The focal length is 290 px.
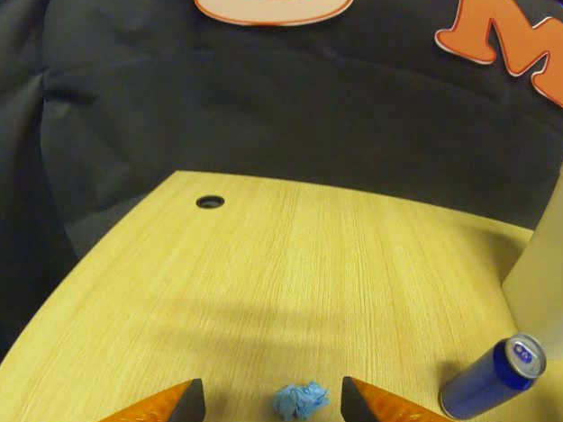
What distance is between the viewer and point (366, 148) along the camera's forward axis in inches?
19.44

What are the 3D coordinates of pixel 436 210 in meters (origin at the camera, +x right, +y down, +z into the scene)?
(0.308, -0.014, 0.518)

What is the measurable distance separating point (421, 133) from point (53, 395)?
65.5cm

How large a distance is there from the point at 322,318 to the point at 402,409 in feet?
0.612

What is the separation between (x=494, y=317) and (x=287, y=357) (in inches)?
11.26

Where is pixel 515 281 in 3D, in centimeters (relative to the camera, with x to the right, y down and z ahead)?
(34.9, 9.6, 31.0)

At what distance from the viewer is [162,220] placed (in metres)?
0.412

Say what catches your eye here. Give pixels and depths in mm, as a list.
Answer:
- pop can [491, 377]: 138 mm
- crumpled paper [301, 401]: 179 mm
- desk [273, 273]: 329 mm

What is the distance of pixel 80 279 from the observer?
0.287 m

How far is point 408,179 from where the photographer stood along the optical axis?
1.689 ft

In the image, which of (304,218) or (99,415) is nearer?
(99,415)

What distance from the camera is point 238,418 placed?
168 mm

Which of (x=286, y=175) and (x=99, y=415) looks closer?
(x=99, y=415)

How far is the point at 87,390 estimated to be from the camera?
16.4 centimetres

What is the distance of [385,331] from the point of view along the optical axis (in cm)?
26.0

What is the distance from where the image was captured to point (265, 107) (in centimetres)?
47.3

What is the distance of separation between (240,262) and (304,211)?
16.7 cm

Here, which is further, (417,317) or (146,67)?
(146,67)
